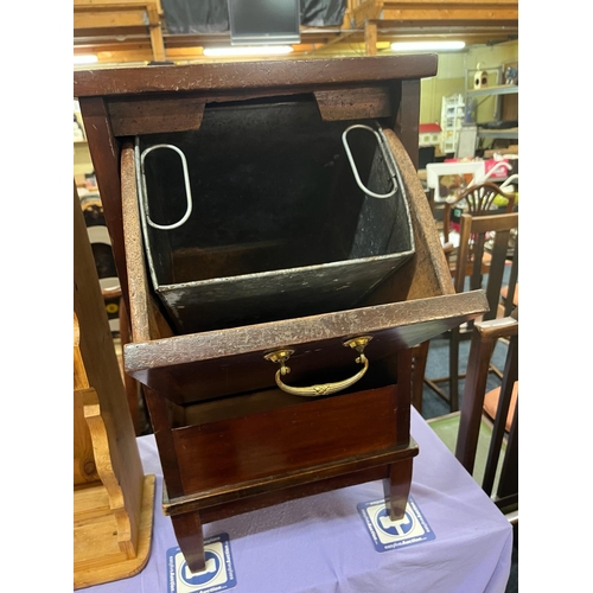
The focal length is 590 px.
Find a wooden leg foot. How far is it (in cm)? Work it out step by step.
Pixel: (399, 489)
Edges: (394, 520), (402, 460)
Apparent size = sqrt((402 - 394)^2 + (520 - 460)^2) = 61 px
Physical size ≈ 7.5 cm
Depth = focal length * physical size / apparent size = 590 * 7.5 / 61 = 72.5 cm
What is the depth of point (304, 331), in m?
0.535
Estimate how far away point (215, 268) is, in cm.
84.3
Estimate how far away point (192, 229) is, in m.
0.813
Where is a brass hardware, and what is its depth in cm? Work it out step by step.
Pixel: (321, 387)
Edges: (275, 378), (368, 362)
Apparent size = sqrt((368 - 275)^2 + (378 - 362)^2) = 94 px
Physical size ≈ 9.0 cm
Depth = focal length * physical size / apparent size = 590 * 9.0 / 94 = 56.5 cm
